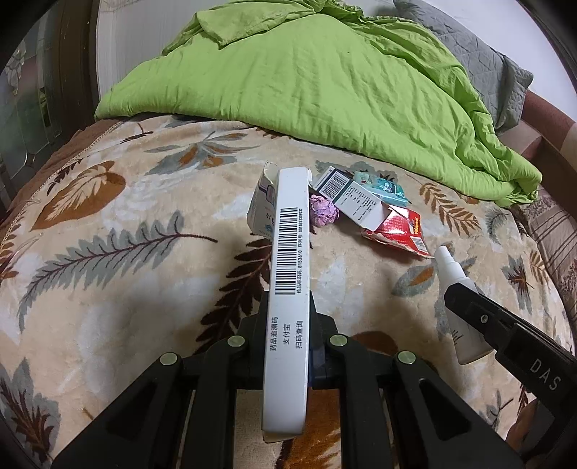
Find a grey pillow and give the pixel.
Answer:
(480,69)

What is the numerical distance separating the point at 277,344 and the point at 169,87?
1.555 ft

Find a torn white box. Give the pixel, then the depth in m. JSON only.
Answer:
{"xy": [261, 202], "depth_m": 0.123}

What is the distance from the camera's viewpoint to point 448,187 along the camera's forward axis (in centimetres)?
38.9

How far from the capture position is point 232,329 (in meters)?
0.143

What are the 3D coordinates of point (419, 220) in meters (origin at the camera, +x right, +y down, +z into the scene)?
(0.171, -0.025, 0.250)

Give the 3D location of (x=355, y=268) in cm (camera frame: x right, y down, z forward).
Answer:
(6.4, 2.7, 20.4)

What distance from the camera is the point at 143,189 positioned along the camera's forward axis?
0.722 feet

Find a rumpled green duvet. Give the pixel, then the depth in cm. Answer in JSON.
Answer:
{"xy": [325, 83], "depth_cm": 35.2}

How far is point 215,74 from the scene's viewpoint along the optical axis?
0.325 m

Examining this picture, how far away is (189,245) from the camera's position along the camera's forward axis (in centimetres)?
17.7

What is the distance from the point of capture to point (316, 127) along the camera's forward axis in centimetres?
36.2

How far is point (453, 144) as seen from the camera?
44.0cm

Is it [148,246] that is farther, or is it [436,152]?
[436,152]

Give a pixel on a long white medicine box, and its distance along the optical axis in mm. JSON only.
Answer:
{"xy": [290, 274], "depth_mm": 78}

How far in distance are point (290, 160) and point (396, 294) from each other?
0.764 ft

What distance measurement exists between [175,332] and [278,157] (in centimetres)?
26.8

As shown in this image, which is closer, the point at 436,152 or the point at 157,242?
the point at 157,242

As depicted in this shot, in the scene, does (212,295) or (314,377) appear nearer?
(314,377)

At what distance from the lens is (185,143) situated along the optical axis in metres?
0.298

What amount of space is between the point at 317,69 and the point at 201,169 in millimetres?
315
